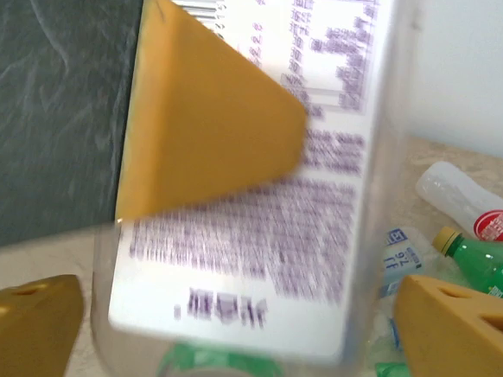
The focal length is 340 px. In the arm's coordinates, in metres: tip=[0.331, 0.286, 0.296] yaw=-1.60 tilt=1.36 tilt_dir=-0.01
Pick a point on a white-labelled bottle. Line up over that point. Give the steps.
White-labelled bottle: at (481, 212)
Where the gripper would land: (239, 291)
Offset right in the picture ≈ 0.256 m
Offset up in the picture ≈ 0.222 m
Picture right, in the arm's axes = (cos(yaw), sin(yaw)) = (cos(-1.60), sin(-1.60)) = (-0.029, -1.000)
Picture up, in the arm's axes = (-sin(yaw), cos(yaw)) = (1.000, -0.029)
Move = offset right × picture right + offset up × picture up = 0.256 × (-0.029, -1.000) + 0.222 × (1.000, -0.029) = (0.215, -0.262) m
Target = tip + move = (0.331, 0.286) + (0.215, -0.262) = (0.546, 0.024) m
Length of the move = √(0.215² + (-0.262)²) = 0.339 m
Lined up to begin with (within 0.02 m)? 0.339 ≥ 0.02, so no
